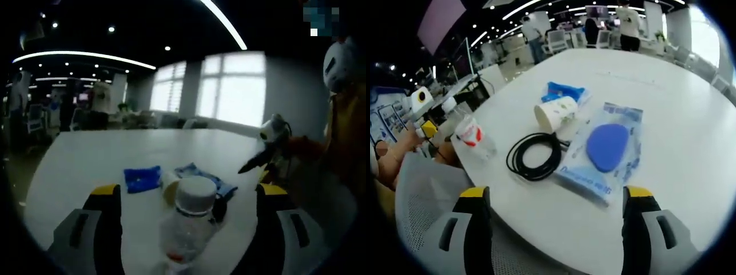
How far is the blue cloth seen at 142,178 from where the picture was taken?
=> Looks like 0.340 meters.
What is the depth value of the white table seen at 86,160?
=> Approximately 0.359 meters.
How far back from the lens is the surface at 203,83?
=> Approximately 3.021 meters.
Can you tell me which is farther away, the paper cup seen at 169,190 or the flat blue packet seen at 226,190?
=> The flat blue packet sits farther back.
